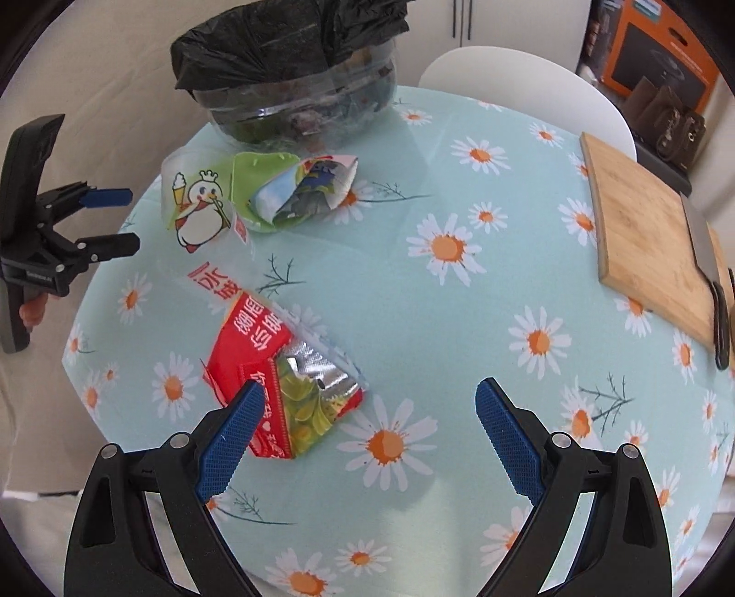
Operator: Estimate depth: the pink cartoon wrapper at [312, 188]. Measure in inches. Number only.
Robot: 8.1
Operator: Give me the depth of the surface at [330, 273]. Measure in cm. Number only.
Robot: 21.9
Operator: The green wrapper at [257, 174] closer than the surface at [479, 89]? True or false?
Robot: True.
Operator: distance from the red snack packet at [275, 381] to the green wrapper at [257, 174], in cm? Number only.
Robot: 20.0
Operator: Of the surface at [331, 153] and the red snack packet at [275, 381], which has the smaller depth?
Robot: red snack packet at [275, 381]
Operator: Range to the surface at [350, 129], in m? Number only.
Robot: 0.252
